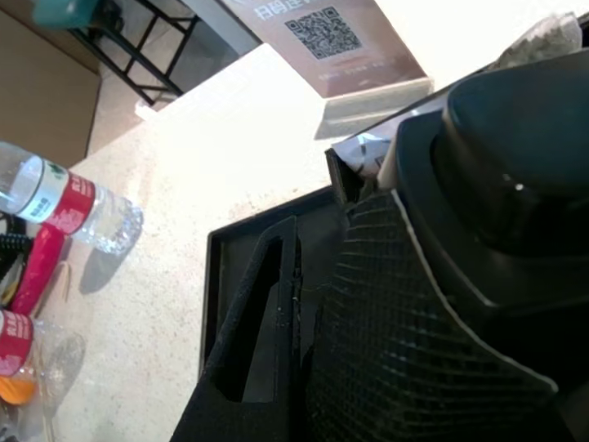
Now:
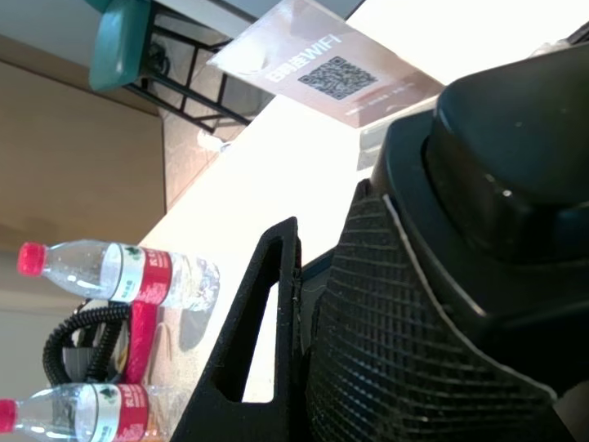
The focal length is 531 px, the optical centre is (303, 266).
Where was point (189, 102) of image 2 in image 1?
[136, 66]
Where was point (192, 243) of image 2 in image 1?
[118, 186]
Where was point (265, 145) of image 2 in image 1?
[222, 100]
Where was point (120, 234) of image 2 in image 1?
hidden
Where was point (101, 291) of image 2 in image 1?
[9, 202]
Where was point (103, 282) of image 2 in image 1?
[14, 193]
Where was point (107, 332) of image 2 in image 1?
out of view
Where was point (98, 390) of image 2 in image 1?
out of view
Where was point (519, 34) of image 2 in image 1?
[500, 42]
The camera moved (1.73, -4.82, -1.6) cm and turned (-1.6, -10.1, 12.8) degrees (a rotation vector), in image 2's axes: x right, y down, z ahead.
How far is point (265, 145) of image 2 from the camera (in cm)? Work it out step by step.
Match in image 1: (222, 100)
Lens distortion: small
Without the rotation = (222, 100) rotated by (1.6, 10.1, -12.8) degrees = (279, 98)
Shift in y = 98 - 145 = -47 px
Pixels from centre = 98 - 266 = -168 px
Depth = (focal length × move down - pixels from centre × move ahead) / shift = (531 × (-4.82) - (-168) × (-1.6)) / (-47) = (-2559.42 - 268.8) / (-47) = -2828.22 / (-47) = 60.2 cm
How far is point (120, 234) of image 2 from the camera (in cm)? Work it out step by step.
Match in image 1: hidden, so can't triangulate
Depth by eye ≈ 245.2 cm
